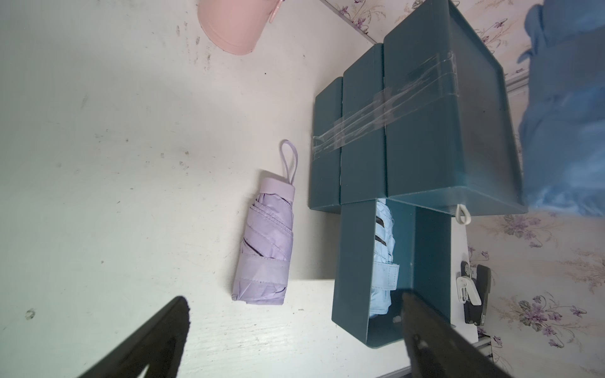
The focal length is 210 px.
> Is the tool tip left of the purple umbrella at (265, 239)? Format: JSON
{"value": false}
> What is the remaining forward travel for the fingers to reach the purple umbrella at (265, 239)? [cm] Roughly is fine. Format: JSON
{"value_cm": 16}
